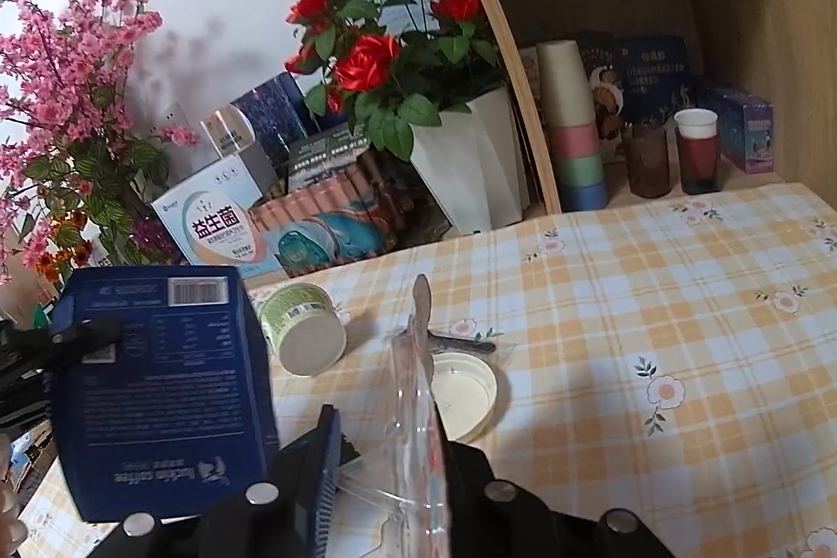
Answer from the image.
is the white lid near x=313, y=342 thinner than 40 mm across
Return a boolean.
false
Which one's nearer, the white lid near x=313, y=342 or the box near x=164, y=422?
the box
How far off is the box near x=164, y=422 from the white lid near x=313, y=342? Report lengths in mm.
roughly 192 mm
